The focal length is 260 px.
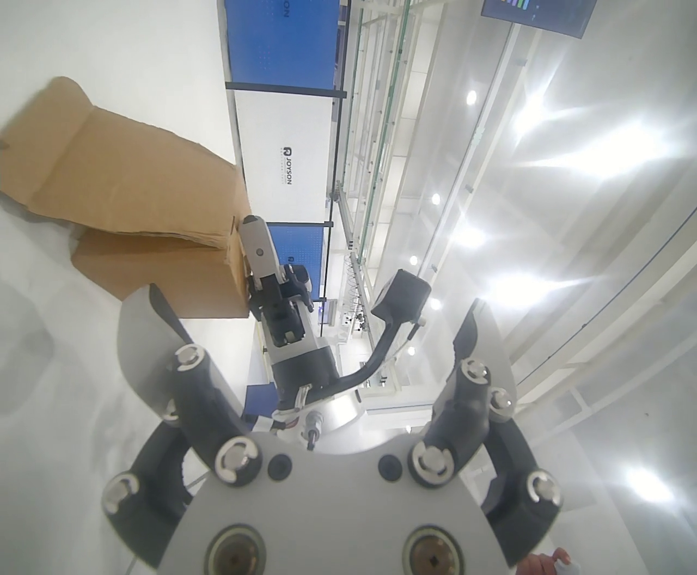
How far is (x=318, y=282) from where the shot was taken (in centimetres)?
406.7

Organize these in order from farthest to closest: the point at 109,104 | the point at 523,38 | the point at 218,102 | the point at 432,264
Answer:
the point at 432,264, the point at 523,38, the point at 218,102, the point at 109,104

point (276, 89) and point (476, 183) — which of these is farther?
point (476, 183)

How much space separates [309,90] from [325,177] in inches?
33.46

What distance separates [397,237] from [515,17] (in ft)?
16.842

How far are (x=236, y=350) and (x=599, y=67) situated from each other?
4875 mm

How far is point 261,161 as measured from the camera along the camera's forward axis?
2.814m

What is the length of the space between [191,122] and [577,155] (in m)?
4.739

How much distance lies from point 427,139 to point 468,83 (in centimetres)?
133.1

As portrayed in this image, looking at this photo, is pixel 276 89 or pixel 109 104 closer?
pixel 109 104

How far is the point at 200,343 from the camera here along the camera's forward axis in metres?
0.317

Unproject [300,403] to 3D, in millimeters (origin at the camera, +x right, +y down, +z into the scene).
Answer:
(-28, 86, 192)

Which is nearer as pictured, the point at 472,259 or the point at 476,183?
the point at 476,183

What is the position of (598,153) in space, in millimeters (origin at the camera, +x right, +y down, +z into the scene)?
(3274, -1681, 3025)

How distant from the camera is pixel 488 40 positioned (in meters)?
3.825

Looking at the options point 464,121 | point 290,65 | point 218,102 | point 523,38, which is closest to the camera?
point 218,102

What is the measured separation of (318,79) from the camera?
92.02 inches

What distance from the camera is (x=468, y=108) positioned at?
4.533m

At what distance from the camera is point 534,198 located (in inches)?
153.28

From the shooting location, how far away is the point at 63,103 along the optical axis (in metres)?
0.111

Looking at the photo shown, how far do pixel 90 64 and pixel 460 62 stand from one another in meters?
6.245

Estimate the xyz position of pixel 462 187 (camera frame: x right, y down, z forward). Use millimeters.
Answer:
(2323, -1877, 4830)

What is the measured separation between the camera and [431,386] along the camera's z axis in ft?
23.506
